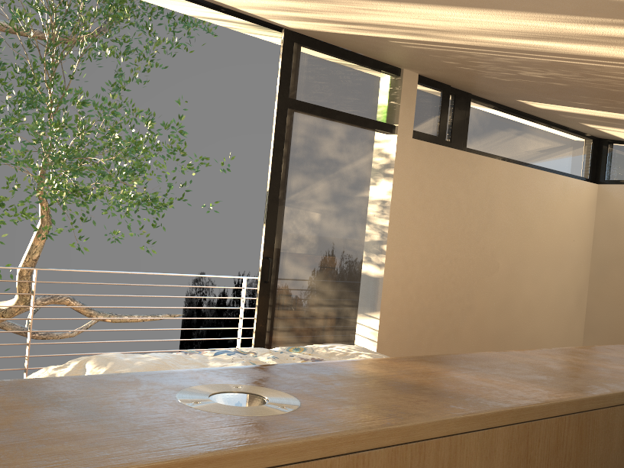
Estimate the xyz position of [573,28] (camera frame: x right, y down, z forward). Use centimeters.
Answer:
(113, -89, 289)

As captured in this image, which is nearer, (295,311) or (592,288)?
(295,311)

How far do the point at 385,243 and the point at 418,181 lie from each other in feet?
1.87

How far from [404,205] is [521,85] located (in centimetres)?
120

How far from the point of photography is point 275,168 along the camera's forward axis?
4.39m

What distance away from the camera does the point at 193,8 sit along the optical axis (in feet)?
14.4

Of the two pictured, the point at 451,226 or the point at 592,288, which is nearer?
the point at 451,226

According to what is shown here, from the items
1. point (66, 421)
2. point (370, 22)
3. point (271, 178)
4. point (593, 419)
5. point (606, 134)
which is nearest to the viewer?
point (66, 421)

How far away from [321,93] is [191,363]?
2.37m

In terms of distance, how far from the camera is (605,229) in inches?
267

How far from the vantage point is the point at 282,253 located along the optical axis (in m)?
4.47

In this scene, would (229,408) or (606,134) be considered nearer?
(229,408)

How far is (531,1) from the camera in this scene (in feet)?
8.63

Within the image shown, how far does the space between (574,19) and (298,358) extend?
1878mm

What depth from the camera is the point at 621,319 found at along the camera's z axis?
658cm

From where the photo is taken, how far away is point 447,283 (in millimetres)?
5484

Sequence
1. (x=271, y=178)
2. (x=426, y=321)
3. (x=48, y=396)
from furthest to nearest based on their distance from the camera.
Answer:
(x=426, y=321) → (x=271, y=178) → (x=48, y=396)

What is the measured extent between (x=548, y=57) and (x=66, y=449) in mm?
3550

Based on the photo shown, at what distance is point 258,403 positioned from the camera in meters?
16.5

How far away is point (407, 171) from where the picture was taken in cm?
511

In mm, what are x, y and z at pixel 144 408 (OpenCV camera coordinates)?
(-171, 179, 695)

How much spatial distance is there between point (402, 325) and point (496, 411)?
4.41 meters

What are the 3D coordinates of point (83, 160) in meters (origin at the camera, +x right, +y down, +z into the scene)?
(-2.59, -0.83, 7.76)
